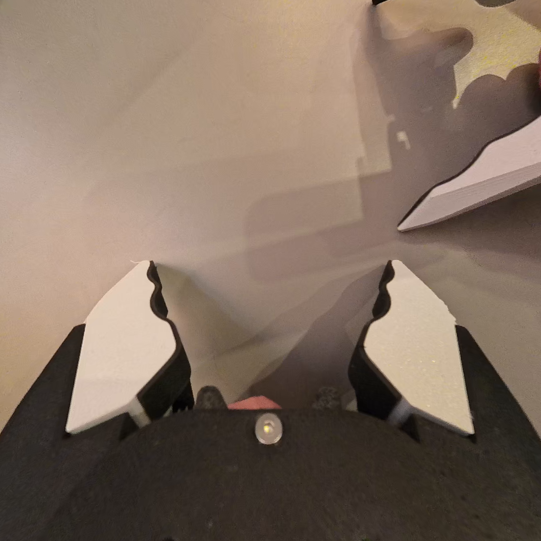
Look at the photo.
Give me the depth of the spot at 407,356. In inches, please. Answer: It's 2.7 inches away.
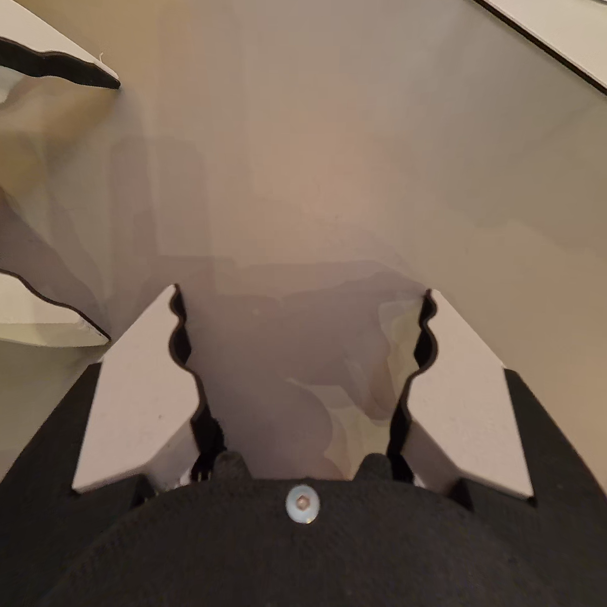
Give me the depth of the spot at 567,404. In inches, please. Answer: It's 5.4 inches away.
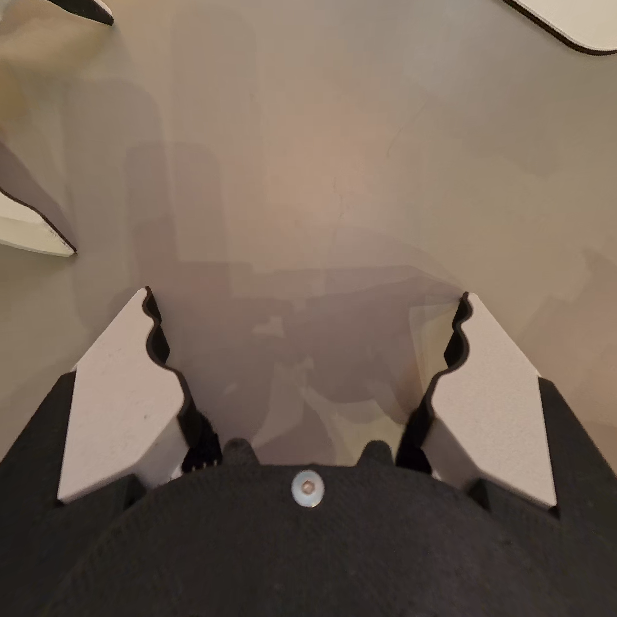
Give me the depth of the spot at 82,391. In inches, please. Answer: It's 2.8 inches away.
